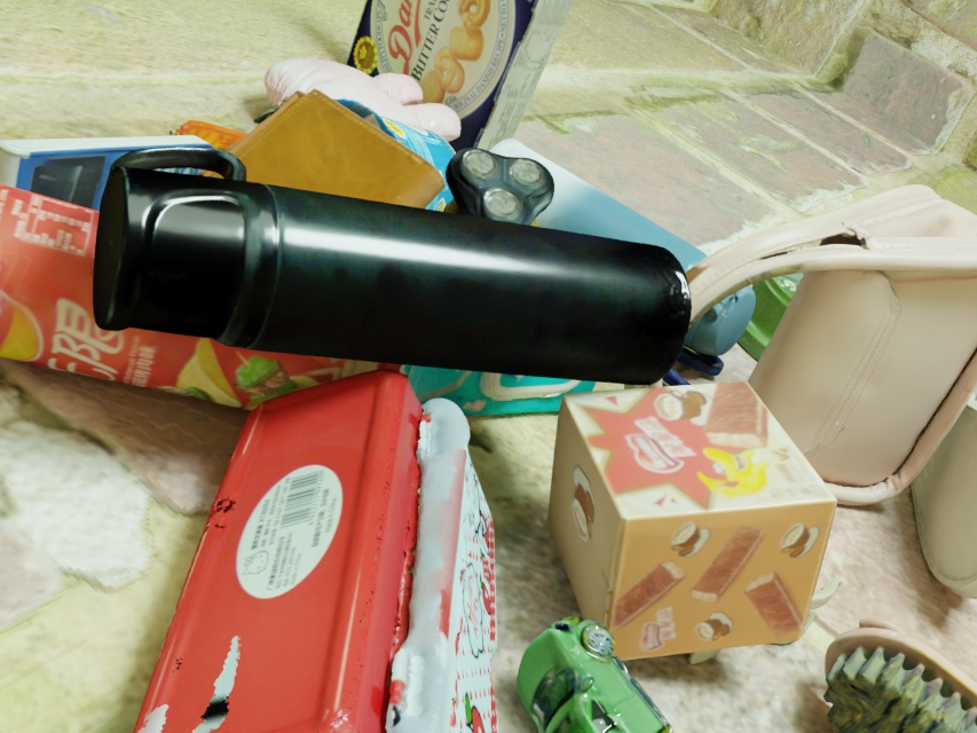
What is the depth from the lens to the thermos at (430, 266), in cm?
44.1
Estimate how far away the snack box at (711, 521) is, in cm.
46.4
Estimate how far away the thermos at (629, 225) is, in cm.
75.0
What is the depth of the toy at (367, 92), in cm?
78.9
